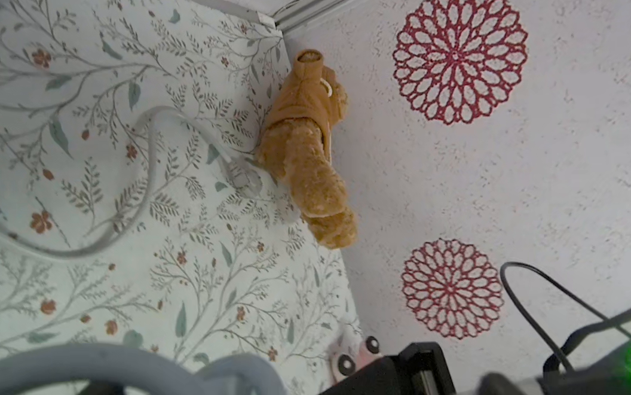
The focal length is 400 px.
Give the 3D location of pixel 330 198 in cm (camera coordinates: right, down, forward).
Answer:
(1.7, 0.0, 50.7)

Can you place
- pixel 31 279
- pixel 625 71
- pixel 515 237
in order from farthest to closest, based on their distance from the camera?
pixel 515 237 > pixel 625 71 > pixel 31 279

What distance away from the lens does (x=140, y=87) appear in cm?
41.0

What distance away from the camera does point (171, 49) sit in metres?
0.46

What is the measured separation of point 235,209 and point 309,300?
0.600 ft

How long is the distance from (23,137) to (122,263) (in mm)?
123

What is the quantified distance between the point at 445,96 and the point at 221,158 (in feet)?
1.31

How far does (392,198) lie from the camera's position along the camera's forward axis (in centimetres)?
74.4

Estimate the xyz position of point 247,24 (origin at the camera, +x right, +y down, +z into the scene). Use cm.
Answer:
(-10.8, -25.6, 61.2)

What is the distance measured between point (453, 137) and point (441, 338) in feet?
1.11

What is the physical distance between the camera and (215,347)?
429mm

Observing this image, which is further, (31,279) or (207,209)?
(207,209)

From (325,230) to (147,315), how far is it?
0.832 feet

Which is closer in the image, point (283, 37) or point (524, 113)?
point (524, 113)

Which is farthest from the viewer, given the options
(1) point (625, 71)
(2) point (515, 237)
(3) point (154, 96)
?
(2) point (515, 237)

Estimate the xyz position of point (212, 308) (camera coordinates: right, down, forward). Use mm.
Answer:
(-111, 110, 437)

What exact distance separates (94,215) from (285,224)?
0.28m

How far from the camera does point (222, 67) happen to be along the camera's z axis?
53.5cm

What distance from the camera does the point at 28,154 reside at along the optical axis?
308 mm

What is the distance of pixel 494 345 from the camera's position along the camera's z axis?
708 millimetres

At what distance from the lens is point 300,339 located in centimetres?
56.1

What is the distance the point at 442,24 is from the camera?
66.1 centimetres

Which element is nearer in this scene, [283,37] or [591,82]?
[591,82]
